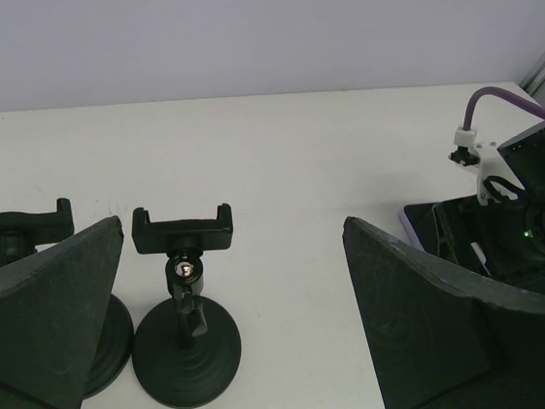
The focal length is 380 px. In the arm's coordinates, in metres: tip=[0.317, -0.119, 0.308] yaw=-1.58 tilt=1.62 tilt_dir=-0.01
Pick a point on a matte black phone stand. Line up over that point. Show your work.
Matte black phone stand: pixel (187, 350)
Spot straight below the gripper: (211, 403)
Offset right in the image ≈ -0.026 m
Offset up in the image ≈ 0.044 m
Image right, in the arm's axes = (cos(yaw), sin(yaw)) = (cos(-1.58), sin(-1.58)) = (-0.009, -1.000)
Image up, in the arm's axes = (-sin(yaw), cos(yaw)) = (1.000, -0.009)
Move = offset right * image right + offset up * image up = -0.026 * (-0.009, -1.000) + 0.044 * (1.000, -0.009) = (0.044, 0.026) m
Goal = tip + move = (0.317, -0.119) + (0.044, 0.026) = (0.361, -0.093) m
Length of the move = sqrt(0.044^2 + 0.026^2) = 0.051 m
Lined up to begin with (within 0.02 m)? 0.051 >= 0.02, so no
